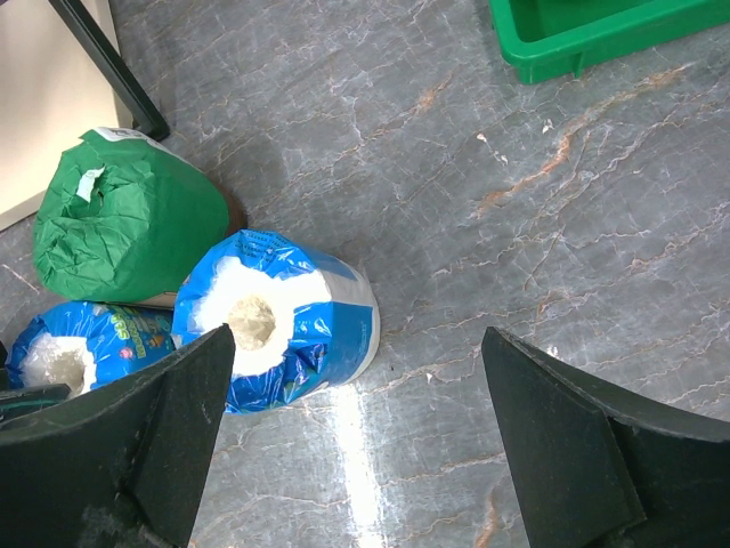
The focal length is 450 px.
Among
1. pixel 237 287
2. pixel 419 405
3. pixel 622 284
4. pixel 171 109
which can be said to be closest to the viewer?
pixel 237 287

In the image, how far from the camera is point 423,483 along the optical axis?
326 millimetres

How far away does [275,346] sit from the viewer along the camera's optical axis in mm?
262

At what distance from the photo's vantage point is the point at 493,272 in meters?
0.329

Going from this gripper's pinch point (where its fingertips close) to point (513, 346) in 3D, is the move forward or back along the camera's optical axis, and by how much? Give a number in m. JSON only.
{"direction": "back", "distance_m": 0.027}

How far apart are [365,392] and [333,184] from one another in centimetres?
17.3

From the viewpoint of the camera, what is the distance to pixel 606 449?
0.076 meters

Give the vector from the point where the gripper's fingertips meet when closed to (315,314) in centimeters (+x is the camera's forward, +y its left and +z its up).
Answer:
(10.8, 2.5, -0.2)

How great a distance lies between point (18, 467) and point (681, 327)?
343mm

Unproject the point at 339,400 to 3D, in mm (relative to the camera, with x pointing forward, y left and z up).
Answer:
(353, 19, -99)

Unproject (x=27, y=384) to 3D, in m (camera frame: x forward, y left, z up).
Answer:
(0.312, 0.237, -0.077)

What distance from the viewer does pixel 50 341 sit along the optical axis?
1.023 ft

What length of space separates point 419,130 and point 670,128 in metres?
0.176

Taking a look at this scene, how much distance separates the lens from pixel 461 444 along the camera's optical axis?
0.322m

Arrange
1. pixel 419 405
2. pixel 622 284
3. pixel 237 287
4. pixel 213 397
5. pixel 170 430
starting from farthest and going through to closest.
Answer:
1. pixel 419 405
2. pixel 622 284
3. pixel 237 287
4. pixel 213 397
5. pixel 170 430

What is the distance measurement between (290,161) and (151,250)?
15.0 centimetres

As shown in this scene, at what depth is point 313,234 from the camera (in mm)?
378

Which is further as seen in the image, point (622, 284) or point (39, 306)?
point (39, 306)

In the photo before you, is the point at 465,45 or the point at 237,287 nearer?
the point at 237,287

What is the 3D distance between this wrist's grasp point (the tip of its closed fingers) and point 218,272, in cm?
15.3

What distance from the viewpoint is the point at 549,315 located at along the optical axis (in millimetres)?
314

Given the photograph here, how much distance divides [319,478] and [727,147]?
0.374 metres

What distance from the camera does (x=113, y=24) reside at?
18.77 inches

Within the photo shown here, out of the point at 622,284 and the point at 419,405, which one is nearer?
the point at 622,284

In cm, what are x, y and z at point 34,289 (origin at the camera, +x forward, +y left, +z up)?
(47.0, 35.0, -1.5)

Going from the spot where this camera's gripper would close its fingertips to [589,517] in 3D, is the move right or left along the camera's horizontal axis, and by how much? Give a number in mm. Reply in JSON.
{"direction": "right", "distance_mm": 44}

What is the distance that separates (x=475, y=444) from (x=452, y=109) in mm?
256
